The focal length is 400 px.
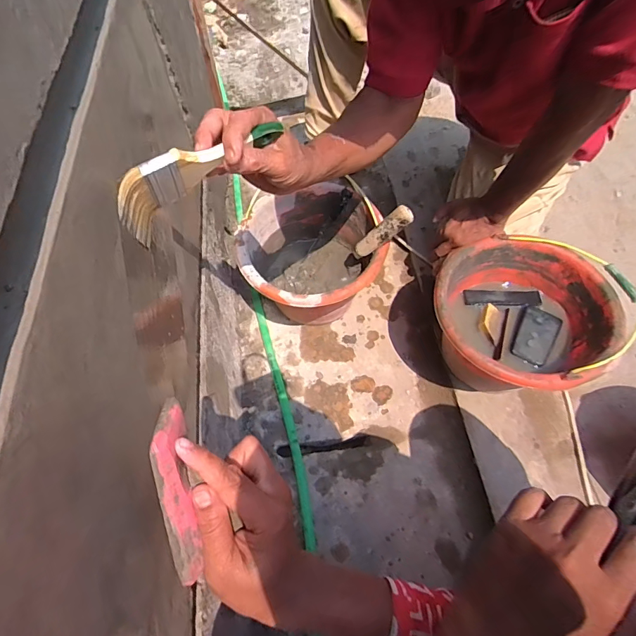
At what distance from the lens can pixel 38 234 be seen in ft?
0.801

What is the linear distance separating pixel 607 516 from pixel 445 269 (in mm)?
473

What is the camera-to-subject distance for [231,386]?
0.750 metres

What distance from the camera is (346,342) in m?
0.877

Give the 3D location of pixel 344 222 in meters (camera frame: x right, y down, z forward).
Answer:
(0.058, -0.210, 0.878)

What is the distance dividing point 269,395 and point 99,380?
565mm

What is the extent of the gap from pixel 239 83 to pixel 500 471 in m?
1.378

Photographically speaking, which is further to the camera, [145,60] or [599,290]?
[599,290]

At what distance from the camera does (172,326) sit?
0.450 m

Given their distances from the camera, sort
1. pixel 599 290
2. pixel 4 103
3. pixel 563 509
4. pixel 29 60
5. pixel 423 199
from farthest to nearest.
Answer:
pixel 423 199
pixel 599 290
pixel 563 509
pixel 29 60
pixel 4 103

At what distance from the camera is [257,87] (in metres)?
1.344

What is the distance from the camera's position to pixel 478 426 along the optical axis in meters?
0.764

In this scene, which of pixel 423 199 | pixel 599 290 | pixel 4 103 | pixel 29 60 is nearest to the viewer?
pixel 4 103

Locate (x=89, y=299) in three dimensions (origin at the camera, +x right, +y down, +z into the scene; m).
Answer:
(-0.160, -0.013, 0.280)

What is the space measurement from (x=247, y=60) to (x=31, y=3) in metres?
1.329

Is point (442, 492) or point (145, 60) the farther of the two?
point (442, 492)

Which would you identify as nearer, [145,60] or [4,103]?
[4,103]

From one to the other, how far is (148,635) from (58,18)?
455 millimetres

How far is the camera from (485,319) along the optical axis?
2.452 ft

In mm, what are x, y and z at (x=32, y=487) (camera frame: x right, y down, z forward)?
(-141, 84, 197)

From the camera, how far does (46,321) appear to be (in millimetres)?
226

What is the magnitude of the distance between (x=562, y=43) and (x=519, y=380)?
428 mm

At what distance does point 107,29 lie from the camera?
38.9 cm
